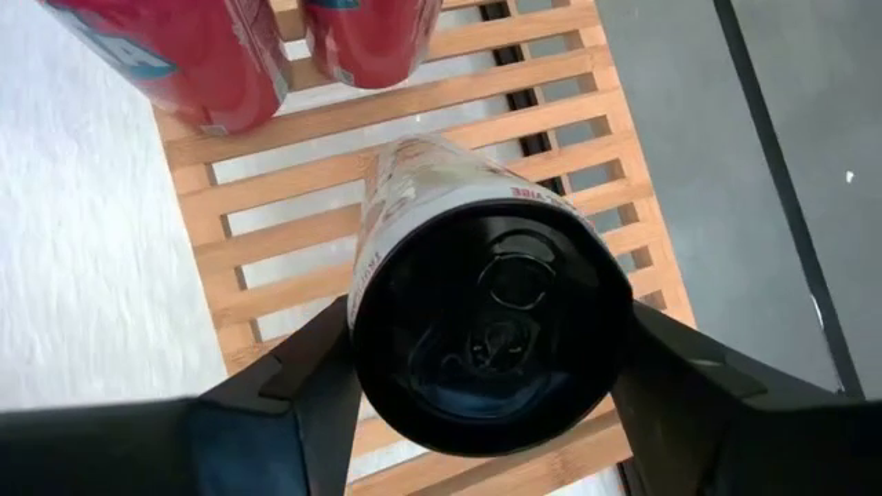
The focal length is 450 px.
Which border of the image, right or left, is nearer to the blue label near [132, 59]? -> left
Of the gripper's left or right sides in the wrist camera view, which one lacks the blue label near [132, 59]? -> right
